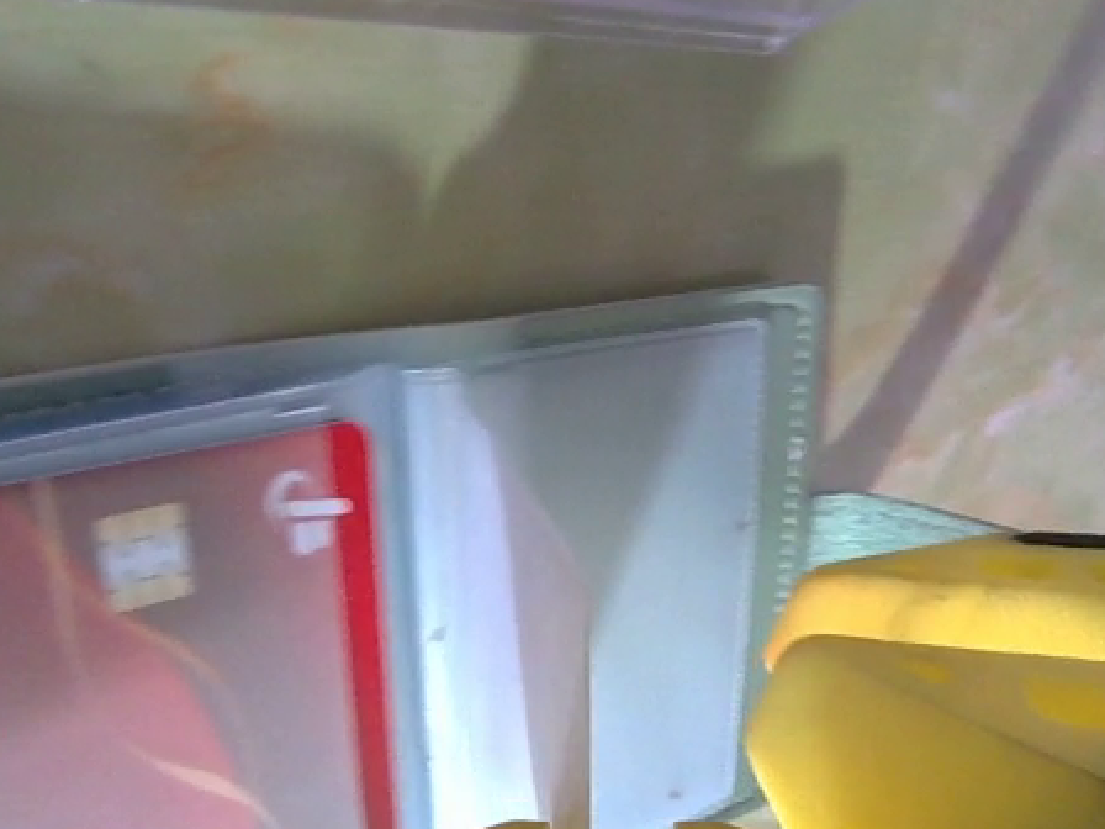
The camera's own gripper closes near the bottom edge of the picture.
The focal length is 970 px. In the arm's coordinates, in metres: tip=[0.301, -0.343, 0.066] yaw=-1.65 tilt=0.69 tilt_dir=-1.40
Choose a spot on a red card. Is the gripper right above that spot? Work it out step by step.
Red card: at (114, 672)
Spot straight below the gripper: (410, 645)
Error right in the picture ~ -0.035 m
Error up in the picture ~ 0.009 m (measured in the arm's xy plane; from this camera angle, the point appears below the landing spot)
Picture right, in the arm's axes = (cos(yaw), sin(yaw)) = (cos(-1.65), sin(-1.65)) = (-0.079, -0.997)
Picture up, in the arm's axes = (-sin(yaw), cos(yaw)) = (0.997, -0.079)
Move = error right * picture right + error up * picture up = -0.035 * (-0.079, -0.997) + 0.009 * (0.997, -0.079) = (0.012, 0.034) m
Target = tip + move = (0.301, -0.343) + (0.012, 0.034) = (0.313, -0.309) m
Length of the move = sqrt(0.012**2 + 0.034**2) = 0.036 m
Lined up (within 0.02 m)? 0.036 >= 0.02, so no
